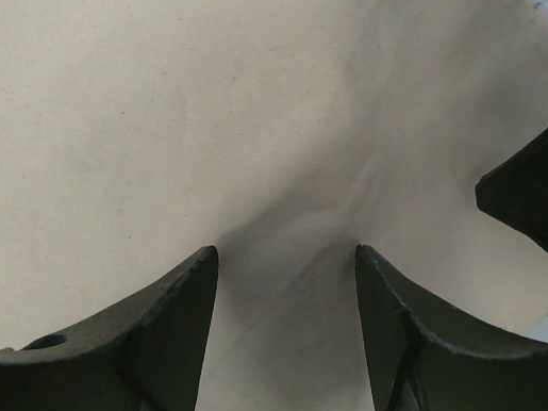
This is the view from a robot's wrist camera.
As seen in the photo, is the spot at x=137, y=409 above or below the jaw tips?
Below
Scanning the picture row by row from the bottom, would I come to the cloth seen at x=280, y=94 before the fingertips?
No
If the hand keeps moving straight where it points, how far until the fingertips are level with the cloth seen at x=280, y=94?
About 3.5 cm
